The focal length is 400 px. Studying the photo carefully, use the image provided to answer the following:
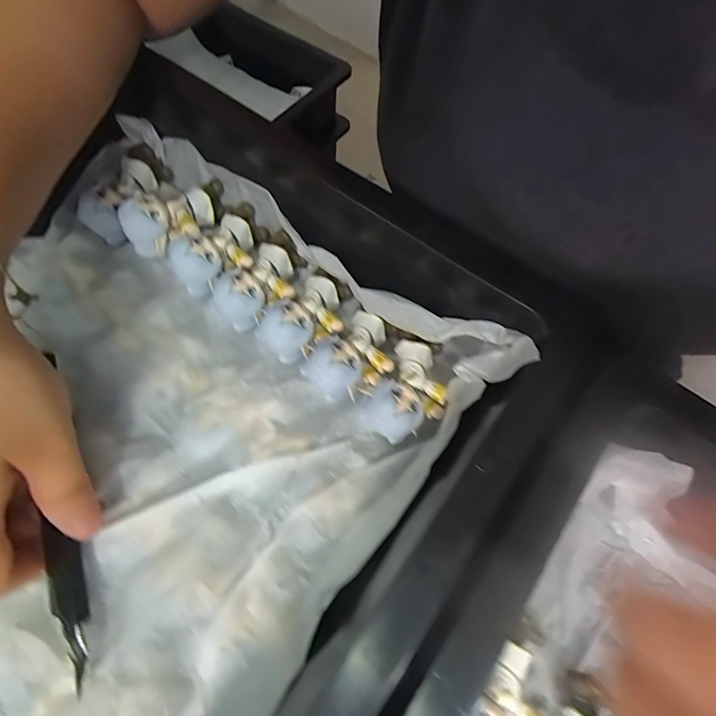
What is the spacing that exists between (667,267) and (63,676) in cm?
30.7

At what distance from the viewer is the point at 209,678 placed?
16.5 centimetres

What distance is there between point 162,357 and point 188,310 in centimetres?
3.2

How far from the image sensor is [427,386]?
0.661 ft

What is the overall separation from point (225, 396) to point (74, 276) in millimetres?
125

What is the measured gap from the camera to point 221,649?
0.557ft

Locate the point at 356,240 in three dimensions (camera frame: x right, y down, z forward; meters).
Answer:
(-0.001, -0.071, 0.239)

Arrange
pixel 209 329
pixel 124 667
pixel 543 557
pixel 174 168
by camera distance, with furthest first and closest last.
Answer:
1. pixel 174 168
2. pixel 209 329
3. pixel 124 667
4. pixel 543 557

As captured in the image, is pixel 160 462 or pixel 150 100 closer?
pixel 160 462

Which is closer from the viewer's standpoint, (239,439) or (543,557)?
(543,557)

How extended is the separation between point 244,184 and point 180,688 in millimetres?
250

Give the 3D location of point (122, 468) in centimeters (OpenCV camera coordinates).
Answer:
(-11.4, 5.4, 19.3)

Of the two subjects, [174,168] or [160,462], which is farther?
[174,168]

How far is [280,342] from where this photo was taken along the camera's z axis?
203 millimetres

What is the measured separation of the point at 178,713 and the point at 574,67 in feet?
0.996

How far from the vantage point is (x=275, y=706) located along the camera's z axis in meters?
0.161

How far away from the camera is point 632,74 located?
0.148 m

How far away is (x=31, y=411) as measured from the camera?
0.140 m

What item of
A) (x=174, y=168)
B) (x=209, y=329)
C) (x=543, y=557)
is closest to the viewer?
(x=543, y=557)

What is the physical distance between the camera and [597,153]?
0.166 meters

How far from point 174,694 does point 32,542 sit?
87mm

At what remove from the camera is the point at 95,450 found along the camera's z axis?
0.656 ft

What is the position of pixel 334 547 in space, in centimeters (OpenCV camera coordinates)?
(-1.1, 8.7, 18.3)
